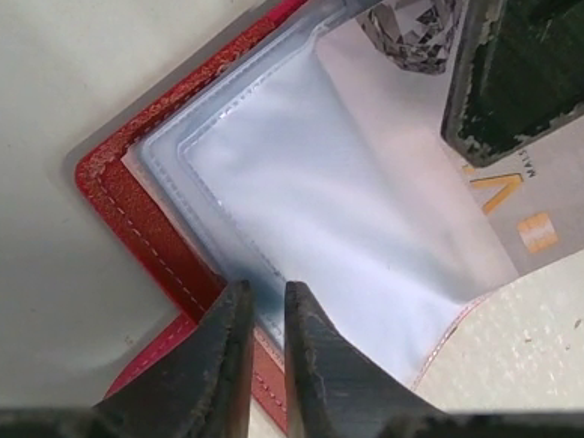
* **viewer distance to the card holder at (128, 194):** 5.4 in.
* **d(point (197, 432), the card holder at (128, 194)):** 3.1 in.
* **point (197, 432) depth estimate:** 2.6 in.
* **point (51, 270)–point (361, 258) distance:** 3.0 in.
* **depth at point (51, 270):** 5.3 in.
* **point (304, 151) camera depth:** 6.1 in.
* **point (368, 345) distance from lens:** 6.8 in.
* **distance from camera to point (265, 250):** 6.0 in.
